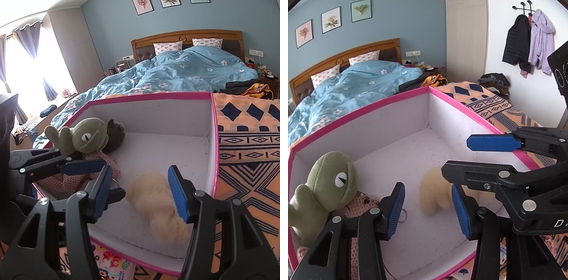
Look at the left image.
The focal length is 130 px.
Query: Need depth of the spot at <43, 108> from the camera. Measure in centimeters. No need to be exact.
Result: In this image, the depth of the spot at <43, 108> is roughly 192 centimeters.
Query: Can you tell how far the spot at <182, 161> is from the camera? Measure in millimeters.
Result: The estimated depth of the spot at <182, 161> from the camera is 231 millimeters.
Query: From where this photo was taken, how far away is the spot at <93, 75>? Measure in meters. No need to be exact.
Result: From the lens, the spot at <93, 75> is about 2.41 meters away.
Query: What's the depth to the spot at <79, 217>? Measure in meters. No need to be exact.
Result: Seen from the camera, the spot at <79, 217> lies at a depth of 0.06 meters.
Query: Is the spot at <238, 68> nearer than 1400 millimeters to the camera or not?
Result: Yes.
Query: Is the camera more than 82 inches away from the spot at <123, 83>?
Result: No.
